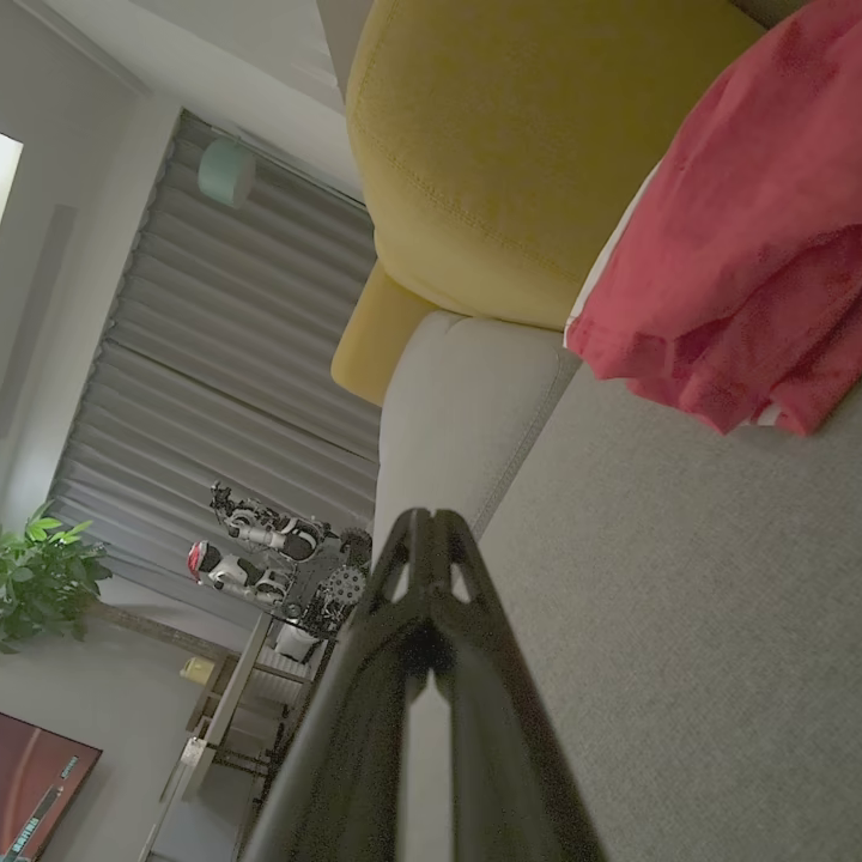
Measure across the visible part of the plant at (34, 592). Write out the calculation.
True size ~ 71.2 cm
Endpoints: (7, 654), (63, 530)
Size in pixels = sqrt((63 - 7)**2 + (654 - 530)**2) = 136 px
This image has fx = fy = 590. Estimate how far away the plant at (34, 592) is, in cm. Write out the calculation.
Distance = focal length * true size / size in pixels = 590 * 71.2 / 136 = 308.9 cm
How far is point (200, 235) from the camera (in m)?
3.587
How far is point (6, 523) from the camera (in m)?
3.928
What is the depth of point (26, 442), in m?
3.792
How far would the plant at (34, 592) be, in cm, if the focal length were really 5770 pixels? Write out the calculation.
Distance = focal length * true size / size in pixels = 5770 * 71.2 / 136 = 3020.8 cm
